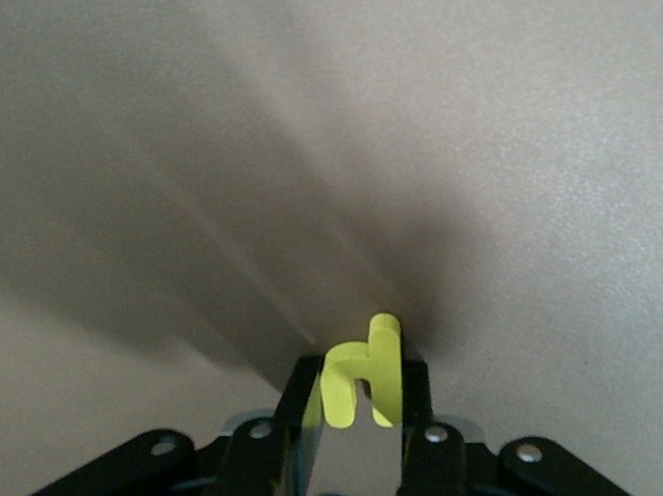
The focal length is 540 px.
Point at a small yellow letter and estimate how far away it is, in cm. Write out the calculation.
Pixel: (386, 375)
Edge pixels: (320, 372), (401, 370)
Apparent span = √((401 − 320)² + (372 − 370)²) = 81 px
True span ≈ 2.2 cm
Depth = focal length × true span / apparent span = 540 × 2.2 / 81 = 14.7 cm
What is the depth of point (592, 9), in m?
0.122
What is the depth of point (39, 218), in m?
0.138
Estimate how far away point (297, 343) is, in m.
0.153
